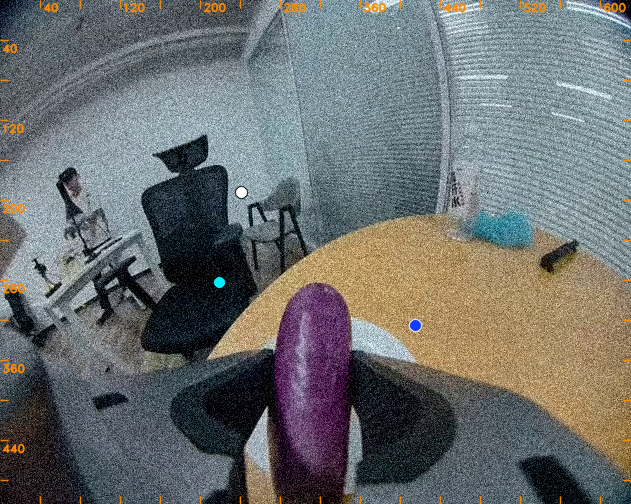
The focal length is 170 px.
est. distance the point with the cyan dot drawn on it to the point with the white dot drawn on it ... 71.2 inches
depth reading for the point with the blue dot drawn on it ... 6.7 inches
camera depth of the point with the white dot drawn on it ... 88.9 inches
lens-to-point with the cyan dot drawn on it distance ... 32.7 inches
